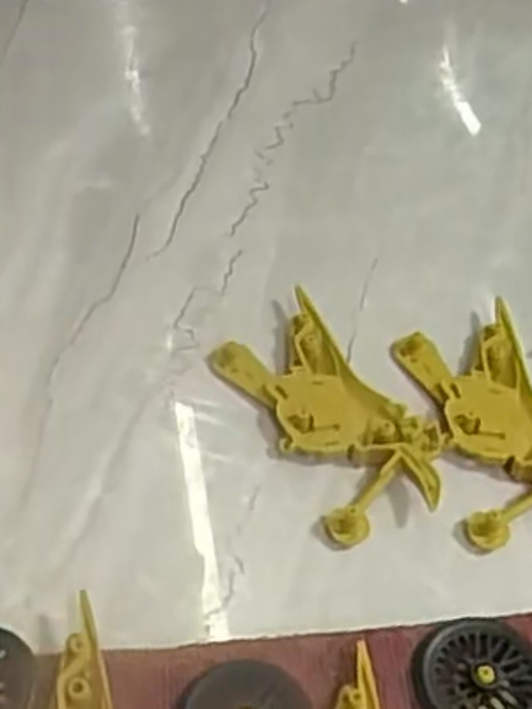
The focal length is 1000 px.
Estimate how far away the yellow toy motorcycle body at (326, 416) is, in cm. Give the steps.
Opposite edges: (295, 293), (439, 503)
Actual size ~ 9.4 cm
Size in pixels = sqrt((439 - 295)**2 + (503 - 293)**2) = 255 px
Distance from the camera = focal length * actual size / size in pixels = 1000 * 9.4 / 255 = 36.9 cm
